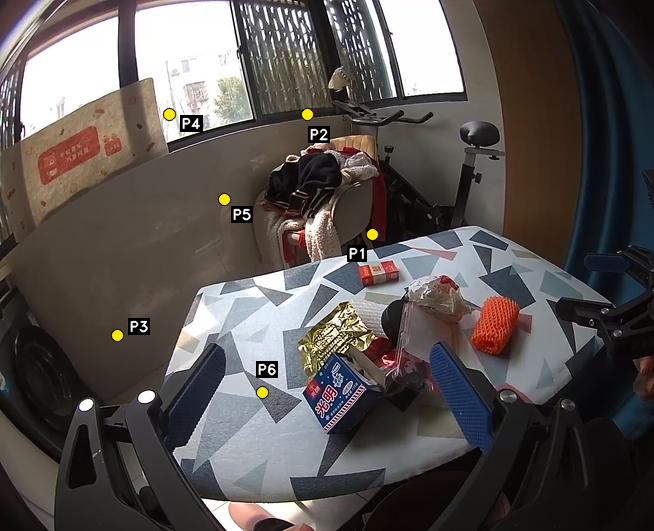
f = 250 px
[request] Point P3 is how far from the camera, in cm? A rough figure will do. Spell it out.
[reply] Ninety-two centimetres
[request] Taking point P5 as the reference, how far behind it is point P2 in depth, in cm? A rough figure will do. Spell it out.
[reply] Thirty centimetres
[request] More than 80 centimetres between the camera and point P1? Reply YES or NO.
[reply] YES
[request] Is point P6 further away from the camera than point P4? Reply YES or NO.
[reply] NO
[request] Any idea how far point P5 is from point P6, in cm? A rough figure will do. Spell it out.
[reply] One hundred nine centimetres
